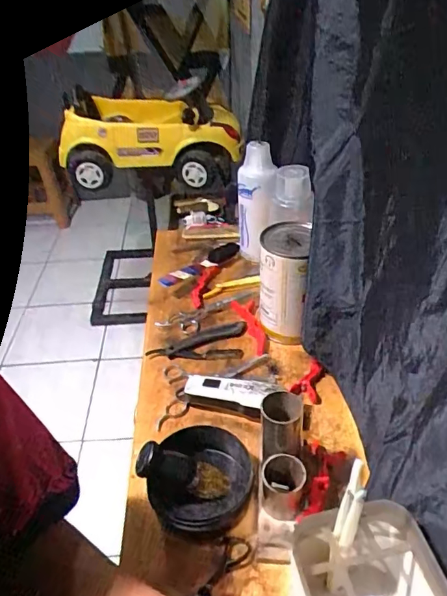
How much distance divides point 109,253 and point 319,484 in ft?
7.337

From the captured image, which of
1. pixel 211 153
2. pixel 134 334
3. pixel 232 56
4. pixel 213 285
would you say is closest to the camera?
pixel 213 285

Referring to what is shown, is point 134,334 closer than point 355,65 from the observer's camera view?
No

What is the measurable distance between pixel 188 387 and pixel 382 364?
0.700ft

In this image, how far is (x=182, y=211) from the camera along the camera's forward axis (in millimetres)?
1592

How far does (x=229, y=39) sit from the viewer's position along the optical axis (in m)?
2.300

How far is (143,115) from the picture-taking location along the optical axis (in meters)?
1.807

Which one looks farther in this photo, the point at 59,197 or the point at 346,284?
the point at 59,197

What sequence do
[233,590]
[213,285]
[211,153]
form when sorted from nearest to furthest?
1. [233,590]
2. [213,285]
3. [211,153]

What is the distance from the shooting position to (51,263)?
2.550 meters

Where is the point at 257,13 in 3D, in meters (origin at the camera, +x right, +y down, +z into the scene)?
(0.088, -0.732, 1.213)

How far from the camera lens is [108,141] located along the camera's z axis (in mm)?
1710

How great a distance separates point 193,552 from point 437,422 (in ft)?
0.800

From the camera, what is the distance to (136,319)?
79.45 inches

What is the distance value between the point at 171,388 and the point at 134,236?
2.183m

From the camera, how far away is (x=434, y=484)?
0.334 metres

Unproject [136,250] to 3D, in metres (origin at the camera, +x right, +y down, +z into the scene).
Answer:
(-0.471, -0.259, 2.560)

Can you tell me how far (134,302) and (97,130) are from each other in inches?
30.57

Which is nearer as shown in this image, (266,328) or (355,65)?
(355,65)

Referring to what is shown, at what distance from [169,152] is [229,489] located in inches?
58.63

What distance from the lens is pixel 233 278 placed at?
74.3 centimetres

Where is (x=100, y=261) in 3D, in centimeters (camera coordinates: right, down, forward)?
(-66.7, -19.9, 255.5)

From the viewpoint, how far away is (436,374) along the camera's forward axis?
34.0cm
